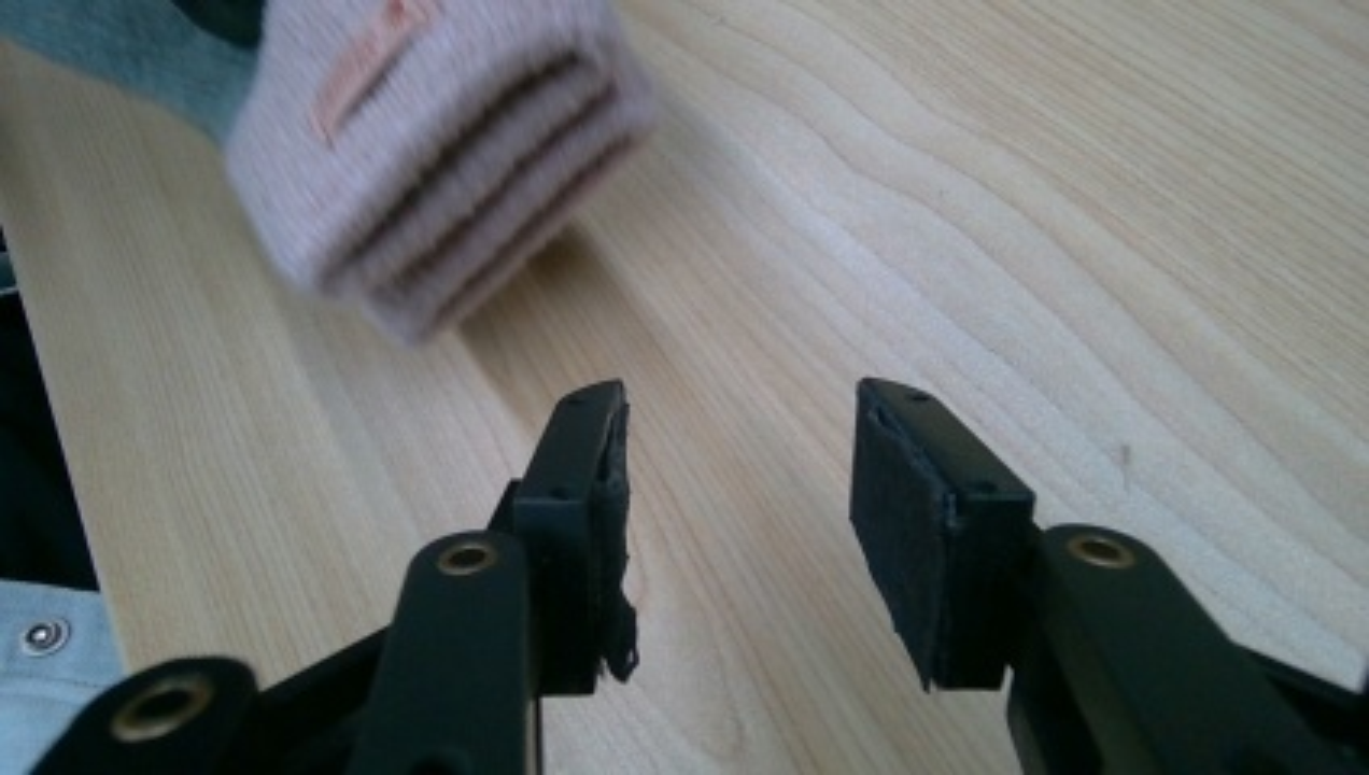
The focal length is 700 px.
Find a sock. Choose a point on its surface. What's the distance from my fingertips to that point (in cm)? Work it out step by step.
Where the fingertips would meet: pixel (738, 428), depth ≈ 11.2 cm
Sock: pixel (437, 153), depth ≈ 12.6 cm
Forward = object depth - fingertip depth = 12.6 - 11.2 = 1.4 cm
Right of the fingertips ≈ -5.3 cm
Down from the fingertips ≈ -4.8 cm
Total distance = sqrt(forward^2 + right^2 + down^2) = sqrt(1.4^2 + (-5.3)^2 + (-4.8)^2) = 7.3 cm
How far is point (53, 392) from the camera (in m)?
0.213
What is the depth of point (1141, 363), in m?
0.154
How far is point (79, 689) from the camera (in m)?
0.188
